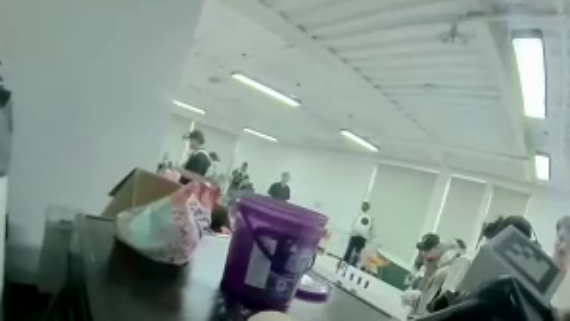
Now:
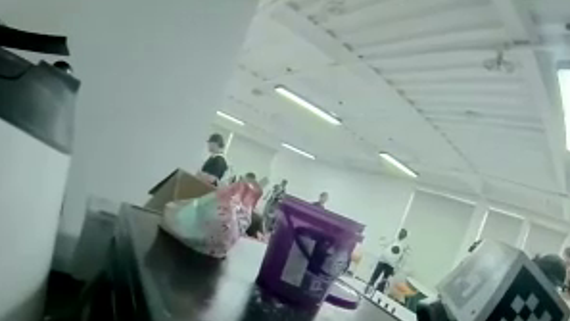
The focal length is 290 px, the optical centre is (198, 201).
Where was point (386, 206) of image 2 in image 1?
[350, 181]
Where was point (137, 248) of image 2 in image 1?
[93, 263]
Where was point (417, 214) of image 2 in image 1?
[381, 186]
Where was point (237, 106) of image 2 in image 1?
[195, 95]
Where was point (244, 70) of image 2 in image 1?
[199, 58]
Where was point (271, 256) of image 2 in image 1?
[233, 259]
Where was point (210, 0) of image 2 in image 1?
out of view
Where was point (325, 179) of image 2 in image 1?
[287, 159]
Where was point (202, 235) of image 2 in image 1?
[159, 243]
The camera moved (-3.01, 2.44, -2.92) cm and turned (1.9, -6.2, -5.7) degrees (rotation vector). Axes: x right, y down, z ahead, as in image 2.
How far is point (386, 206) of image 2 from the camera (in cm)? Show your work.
Same point in image 1: (350, 181)
Lens distortion: too large to triangulate
Depth by eye ≈ 478.1 cm
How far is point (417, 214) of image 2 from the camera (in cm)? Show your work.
Same point in image 1: (381, 186)
Lens distortion: too large to triangulate
Depth by eye ≈ 471.5 cm
